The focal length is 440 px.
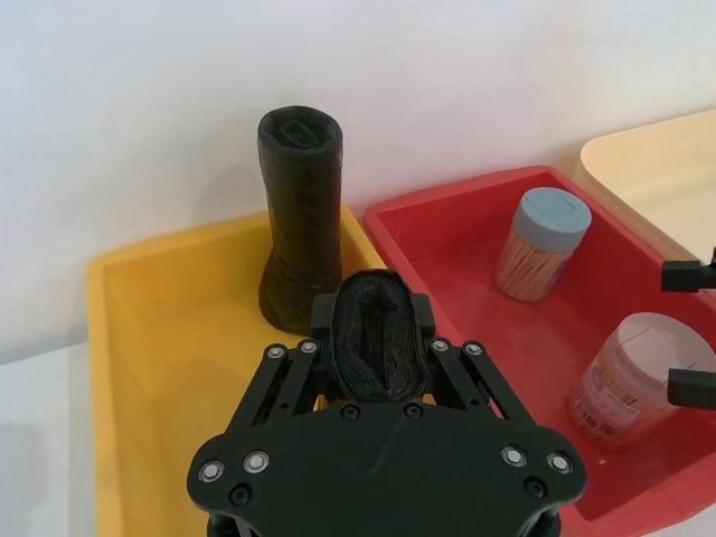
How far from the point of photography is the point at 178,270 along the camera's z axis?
0.319 m

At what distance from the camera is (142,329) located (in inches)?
12.97

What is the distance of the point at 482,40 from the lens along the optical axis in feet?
0.979

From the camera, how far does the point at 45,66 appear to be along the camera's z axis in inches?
8.27

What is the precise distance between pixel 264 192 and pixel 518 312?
22.9 centimetres

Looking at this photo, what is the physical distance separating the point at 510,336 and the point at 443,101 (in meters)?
0.190

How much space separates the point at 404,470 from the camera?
0.321ft

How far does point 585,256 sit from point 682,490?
201 millimetres

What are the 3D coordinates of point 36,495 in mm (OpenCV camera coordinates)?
(-184, 129, 250)

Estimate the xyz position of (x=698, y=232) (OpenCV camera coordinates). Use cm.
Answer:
(36.6, -4.1, 46.7)

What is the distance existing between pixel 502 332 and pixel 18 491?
338 mm

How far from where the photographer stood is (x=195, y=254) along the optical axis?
1.039 ft

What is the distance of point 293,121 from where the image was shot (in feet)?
0.784

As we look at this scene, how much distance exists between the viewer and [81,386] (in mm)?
298

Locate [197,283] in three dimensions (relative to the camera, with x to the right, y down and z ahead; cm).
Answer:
(-12.1, 1.0, 33.4)

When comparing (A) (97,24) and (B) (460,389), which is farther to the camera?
(A) (97,24)

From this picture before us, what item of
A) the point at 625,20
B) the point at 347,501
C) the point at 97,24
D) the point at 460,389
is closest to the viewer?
the point at 347,501

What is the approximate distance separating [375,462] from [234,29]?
0.227 metres

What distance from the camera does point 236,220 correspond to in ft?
1.072

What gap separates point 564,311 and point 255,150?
0.281 m

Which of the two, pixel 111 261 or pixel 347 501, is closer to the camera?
pixel 347 501

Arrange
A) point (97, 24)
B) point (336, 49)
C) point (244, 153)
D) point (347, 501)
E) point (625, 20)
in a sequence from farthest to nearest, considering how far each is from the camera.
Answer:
point (625, 20) > point (244, 153) > point (336, 49) > point (97, 24) > point (347, 501)
